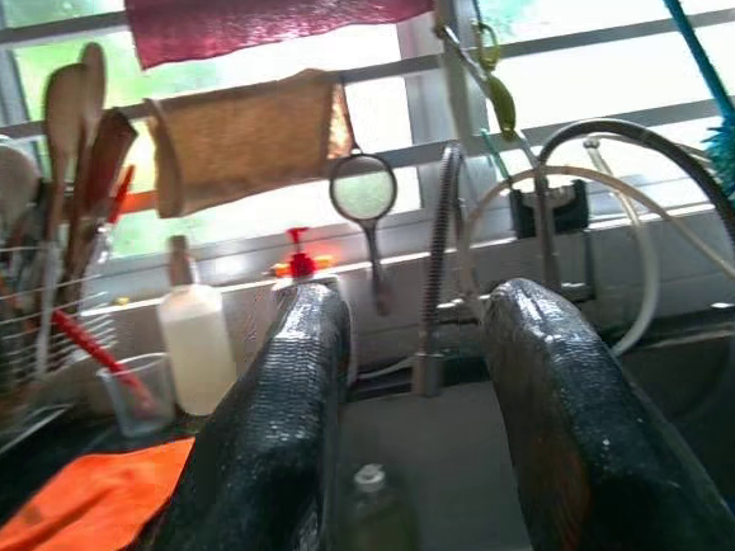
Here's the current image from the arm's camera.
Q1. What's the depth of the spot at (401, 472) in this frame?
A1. ~56.5 centimetres

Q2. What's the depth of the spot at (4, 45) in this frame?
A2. ~58.7 centimetres

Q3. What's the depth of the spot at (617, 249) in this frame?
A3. ~58.1 centimetres

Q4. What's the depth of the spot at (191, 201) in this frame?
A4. ~59.7 centimetres

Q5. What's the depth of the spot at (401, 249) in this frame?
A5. ~67.3 centimetres

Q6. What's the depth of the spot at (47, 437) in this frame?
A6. ~56.2 centimetres

